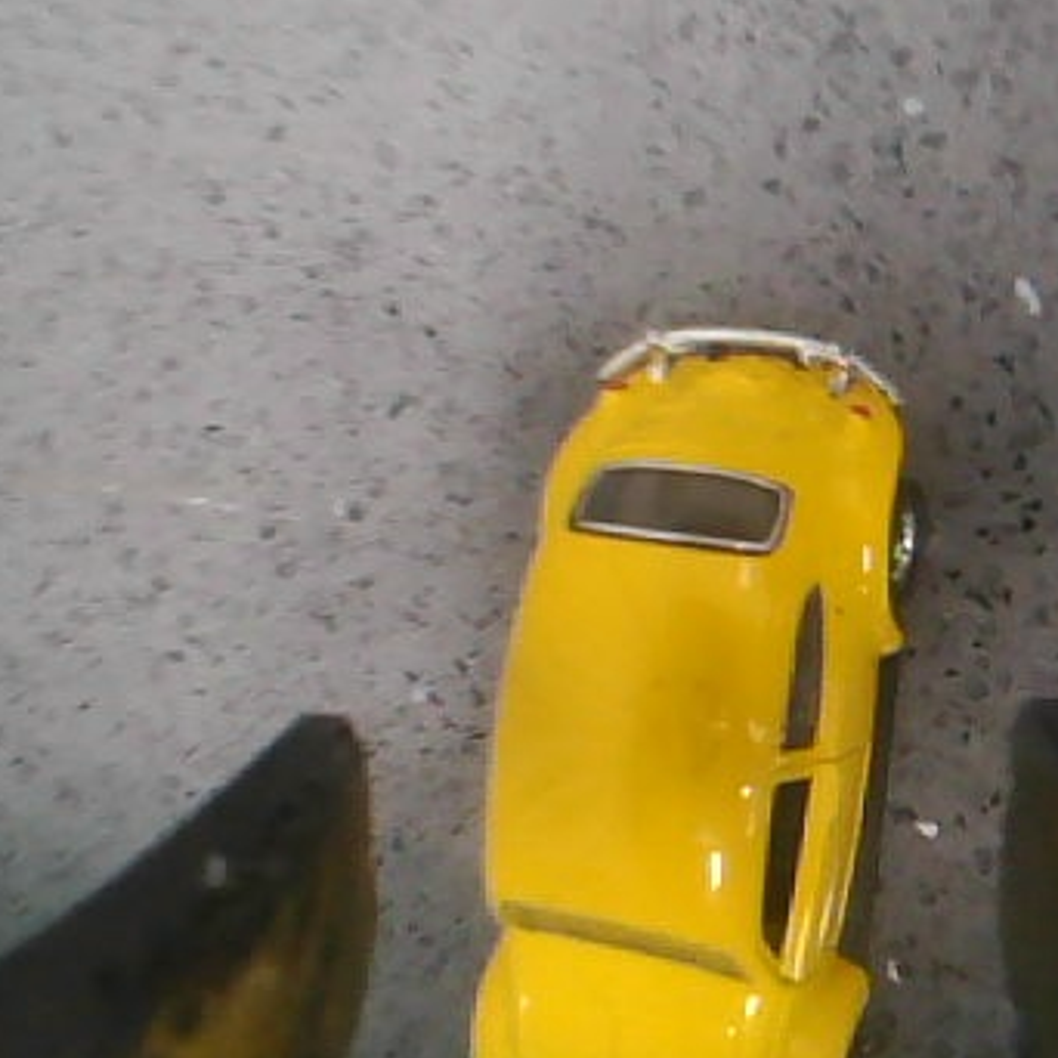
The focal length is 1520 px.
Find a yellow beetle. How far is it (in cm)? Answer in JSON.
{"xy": [688, 737], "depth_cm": 16.9}
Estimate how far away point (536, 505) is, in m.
0.22
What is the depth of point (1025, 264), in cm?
19.9
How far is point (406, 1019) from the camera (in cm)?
22.3
